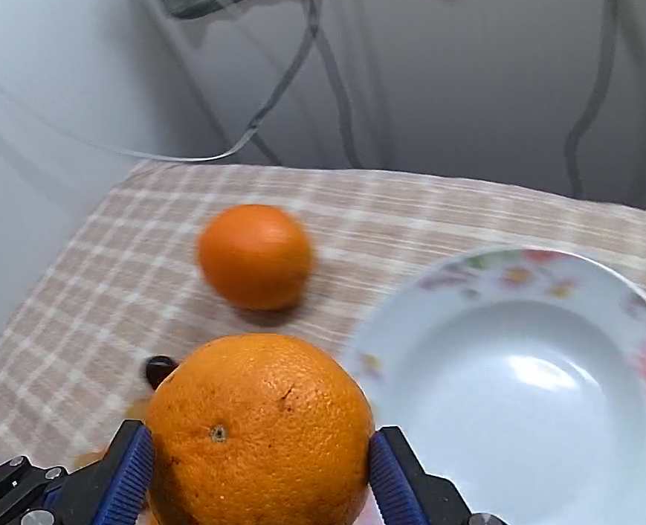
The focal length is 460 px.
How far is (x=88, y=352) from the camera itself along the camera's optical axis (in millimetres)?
321

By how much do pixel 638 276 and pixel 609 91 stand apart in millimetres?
205

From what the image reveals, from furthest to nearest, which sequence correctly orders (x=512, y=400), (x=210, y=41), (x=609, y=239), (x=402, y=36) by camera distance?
(x=210, y=41) → (x=402, y=36) → (x=609, y=239) → (x=512, y=400)

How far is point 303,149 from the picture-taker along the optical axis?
59.2 centimetres

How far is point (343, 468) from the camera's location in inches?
4.21

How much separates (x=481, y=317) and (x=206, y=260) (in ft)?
0.53

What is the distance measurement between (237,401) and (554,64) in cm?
39.3

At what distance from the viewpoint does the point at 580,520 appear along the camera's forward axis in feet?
0.49

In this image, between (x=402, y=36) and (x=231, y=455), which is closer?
(x=231, y=455)

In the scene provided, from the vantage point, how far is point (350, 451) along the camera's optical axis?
0.11 meters

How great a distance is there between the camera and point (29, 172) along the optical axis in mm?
403

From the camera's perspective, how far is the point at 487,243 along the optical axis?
0.905ft

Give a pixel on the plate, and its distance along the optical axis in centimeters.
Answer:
[536, 398], 19.8 centimeters

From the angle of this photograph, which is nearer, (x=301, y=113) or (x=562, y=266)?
(x=562, y=266)

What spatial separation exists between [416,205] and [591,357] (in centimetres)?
16.0

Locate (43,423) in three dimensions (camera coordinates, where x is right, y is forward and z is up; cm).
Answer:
(-21.1, 28.6, -12.0)

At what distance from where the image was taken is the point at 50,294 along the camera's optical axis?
1.296ft

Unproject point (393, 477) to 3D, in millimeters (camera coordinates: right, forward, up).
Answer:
(18, 98, -49)
